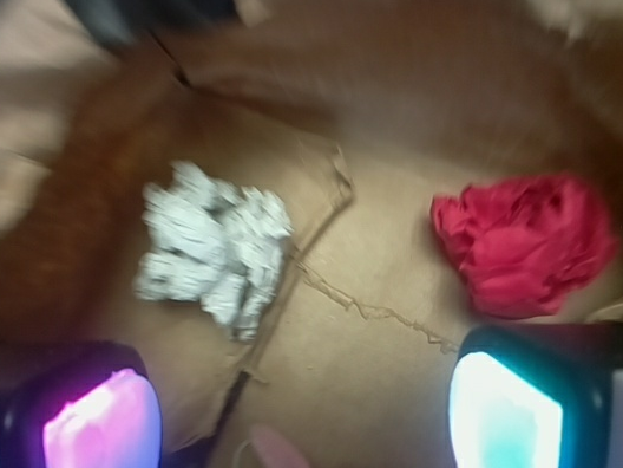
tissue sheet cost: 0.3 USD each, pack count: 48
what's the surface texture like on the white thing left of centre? It's covered in fine wrinkles and creases.
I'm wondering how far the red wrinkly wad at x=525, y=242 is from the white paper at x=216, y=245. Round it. 4 in
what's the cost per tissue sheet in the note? The note puts it at 0.3 USD per sheet.
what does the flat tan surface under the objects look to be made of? brown cardboard
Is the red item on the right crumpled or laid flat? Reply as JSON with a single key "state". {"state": "crumpled"}
